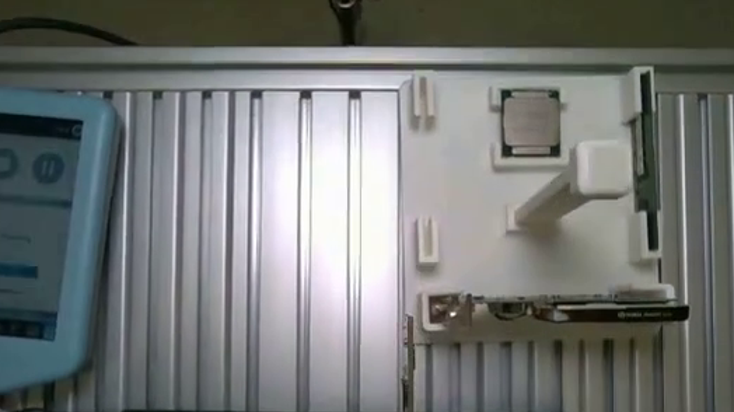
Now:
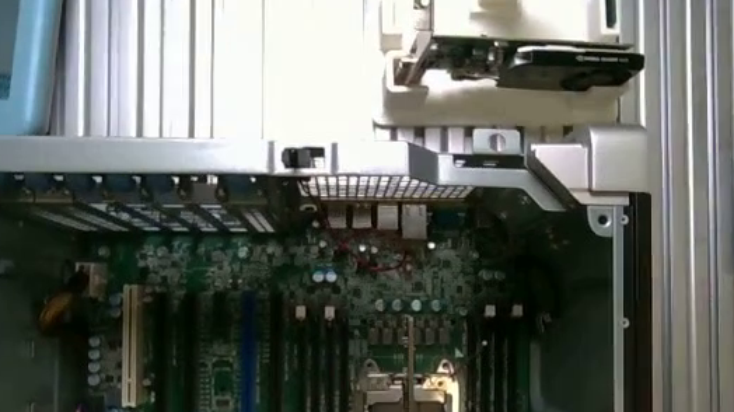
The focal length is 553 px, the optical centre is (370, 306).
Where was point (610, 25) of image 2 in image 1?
[651, 248]
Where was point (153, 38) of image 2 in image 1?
[191, 260]
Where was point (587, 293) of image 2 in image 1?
out of view
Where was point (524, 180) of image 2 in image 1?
out of view
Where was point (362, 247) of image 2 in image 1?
out of view
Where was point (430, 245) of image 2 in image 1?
out of view
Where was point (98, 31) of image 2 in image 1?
[139, 254]
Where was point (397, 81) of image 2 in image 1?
[432, 319]
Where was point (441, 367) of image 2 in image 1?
out of view
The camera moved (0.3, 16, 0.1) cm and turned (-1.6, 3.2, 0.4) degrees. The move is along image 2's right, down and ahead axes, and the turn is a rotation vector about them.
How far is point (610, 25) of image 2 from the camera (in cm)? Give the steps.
In image 1: (651, 248)
Lens distortion: small
Corrected for the turn = (651, 248) rotated by (1.6, -3.2, -0.4) degrees = (614, 232)
Shift in y = 232 - 25 = 207 px
Pixels from centre = 232 - 306 = -74 px
Depth = (focal length * move down - pixels from centre * move ahead) / shift = (553 * 16 - (-74) * 0.1) / 207 = (8848 - (-7.4)) / 207 = 8855.4 / 207 = 42.8 cm
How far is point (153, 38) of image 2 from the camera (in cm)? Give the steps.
In image 1: (191, 260)
Lens distortion: small
Corrected for the turn = (191, 260) rotated by (1.6, -3.2, -0.4) degrees = (155, 245)
Shift in y = 245 - 38 = 207 px
Pixels from centre = 245 - 306 = -61 px
Depth = (focal length * move down - pixels from centre * move ahead) / shift = (553 * 16 - (-61) * 0.1) / 207 = (8848 - (-6.1)) / 207 = 8854.1 / 207 = 42.8 cm
